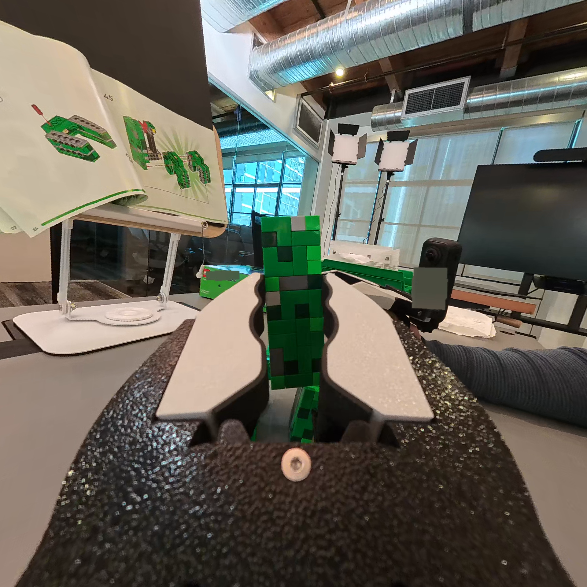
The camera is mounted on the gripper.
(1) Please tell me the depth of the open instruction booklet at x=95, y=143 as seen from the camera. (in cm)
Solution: It's about 26.0 cm away.
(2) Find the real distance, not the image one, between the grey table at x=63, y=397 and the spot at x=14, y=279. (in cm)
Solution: I get 373.6 cm.
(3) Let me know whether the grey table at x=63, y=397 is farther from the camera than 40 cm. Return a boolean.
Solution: false
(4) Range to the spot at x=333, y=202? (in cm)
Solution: Close to 463.0 cm.
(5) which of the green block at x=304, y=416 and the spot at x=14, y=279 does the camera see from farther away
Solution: It would be the spot at x=14, y=279.
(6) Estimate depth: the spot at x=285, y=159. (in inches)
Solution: It's about 192.4 in away.
